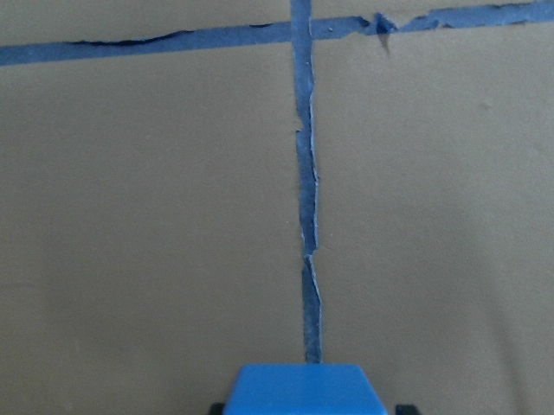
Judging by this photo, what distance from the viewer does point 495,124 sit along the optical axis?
6.97 inches

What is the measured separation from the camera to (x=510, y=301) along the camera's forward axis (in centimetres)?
17.1

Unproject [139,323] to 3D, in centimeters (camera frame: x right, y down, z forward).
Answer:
(-6.4, 5.4, 18.4)

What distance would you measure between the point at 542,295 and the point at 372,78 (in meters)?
0.120

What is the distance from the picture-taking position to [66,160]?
0.193 metres

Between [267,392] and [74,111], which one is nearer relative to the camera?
[267,392]

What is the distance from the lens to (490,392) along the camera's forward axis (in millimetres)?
169

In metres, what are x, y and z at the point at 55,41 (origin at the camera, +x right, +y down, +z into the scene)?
(-0.110, -0.082, 0.198)

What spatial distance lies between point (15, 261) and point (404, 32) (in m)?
0.213

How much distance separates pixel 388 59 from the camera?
183mm

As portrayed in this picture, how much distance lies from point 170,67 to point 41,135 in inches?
2.81

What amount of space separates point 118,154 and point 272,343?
0.114m

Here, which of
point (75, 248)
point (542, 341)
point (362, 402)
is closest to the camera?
point (362, 402)

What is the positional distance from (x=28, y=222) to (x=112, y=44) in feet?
0.313

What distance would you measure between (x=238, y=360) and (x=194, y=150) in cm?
9.8

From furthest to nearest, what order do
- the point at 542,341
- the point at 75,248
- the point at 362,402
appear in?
the point at 75,248, the point at 542,341, the point at 362,402

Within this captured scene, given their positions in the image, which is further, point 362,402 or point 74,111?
point 74,111

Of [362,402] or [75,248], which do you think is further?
[75,248]

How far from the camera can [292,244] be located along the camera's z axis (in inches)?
7.12

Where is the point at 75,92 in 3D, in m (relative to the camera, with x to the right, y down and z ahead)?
(-0.099, -0.056, 0.195)

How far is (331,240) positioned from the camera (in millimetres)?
180

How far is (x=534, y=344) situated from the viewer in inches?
6.66

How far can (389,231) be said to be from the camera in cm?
17.8
